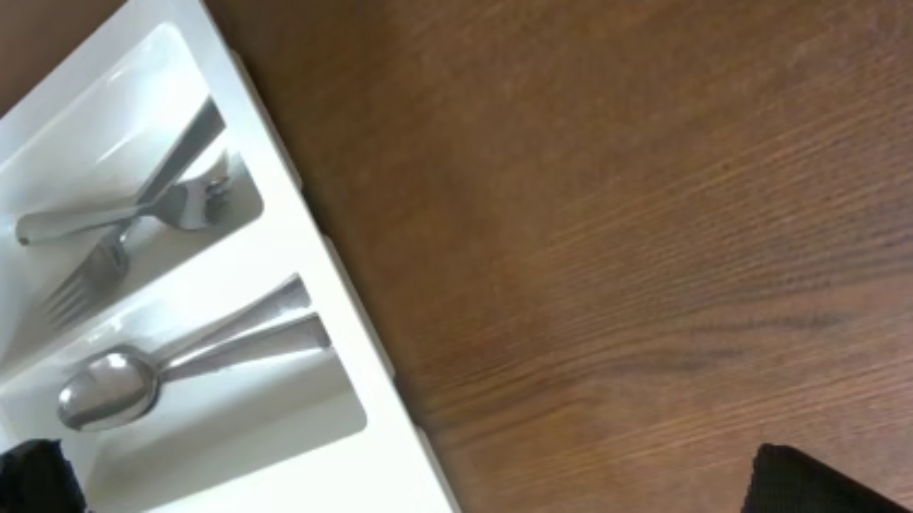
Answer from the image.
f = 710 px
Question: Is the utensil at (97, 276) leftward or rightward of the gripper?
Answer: left

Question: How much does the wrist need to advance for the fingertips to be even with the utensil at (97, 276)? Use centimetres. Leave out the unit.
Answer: 29.1

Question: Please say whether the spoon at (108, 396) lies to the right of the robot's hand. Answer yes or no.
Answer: no

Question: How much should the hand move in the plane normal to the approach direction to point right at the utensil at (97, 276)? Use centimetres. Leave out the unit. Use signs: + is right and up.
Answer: [-18.3, -13.2]

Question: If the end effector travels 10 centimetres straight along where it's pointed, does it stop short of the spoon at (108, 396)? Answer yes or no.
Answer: yes

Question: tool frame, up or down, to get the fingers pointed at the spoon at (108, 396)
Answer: down

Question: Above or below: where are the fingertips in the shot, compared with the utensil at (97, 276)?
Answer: below

